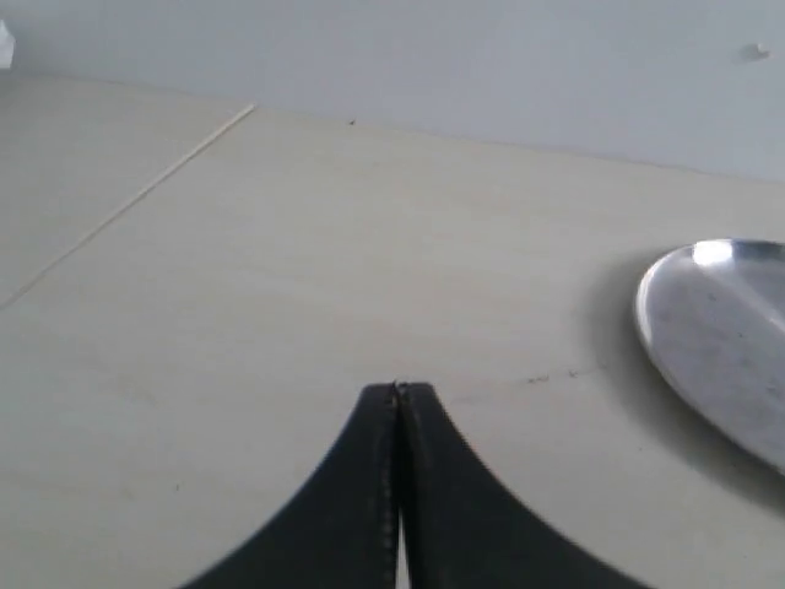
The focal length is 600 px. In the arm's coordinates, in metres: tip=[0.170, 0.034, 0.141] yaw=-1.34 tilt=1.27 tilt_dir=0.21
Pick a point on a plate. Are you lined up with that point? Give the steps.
Plate: at (709, 301)
Going straight down, the gripper lands: below the image
Offset right in the image ≈ 0.247 m
Offset up in the image ≈ 0.263 m
Image right, in the arm's axes = (cos(yaw), sin(yaw)) = (cos(-1.34), sin(-1.34)) = (0.229, -0.973)
Image up, in the arm's axes = (-sin(yaw), cos(yaw)) = (0.973, 0.229)
Move = offset right · image right + offset up · image up = 0.247 · (0.229, -0.973) + 0.263 · (0.973, 0.229) = (0.312, -0.180) m
Target = tip + move = (0.170, 0.034) + (0.312, -0.180) = (0.482, -0.146) m
Distance to move = √(0.312² + (-0.180)²) = 0.360 m
Lined up (within 0.02 m)? 0.360 ≥ 0.02, so no
